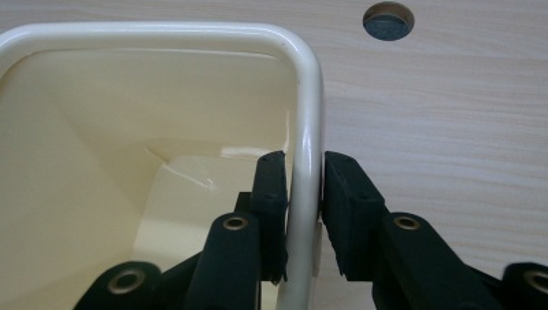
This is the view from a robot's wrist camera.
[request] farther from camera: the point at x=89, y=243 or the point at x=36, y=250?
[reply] the point at x=89, y=243
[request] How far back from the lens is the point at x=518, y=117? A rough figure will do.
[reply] ~10 inches
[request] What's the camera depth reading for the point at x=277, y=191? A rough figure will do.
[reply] ~3 inches
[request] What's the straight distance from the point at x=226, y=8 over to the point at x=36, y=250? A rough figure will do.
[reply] ~11 inches
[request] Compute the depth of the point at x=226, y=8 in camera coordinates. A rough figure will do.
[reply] ~13 inches
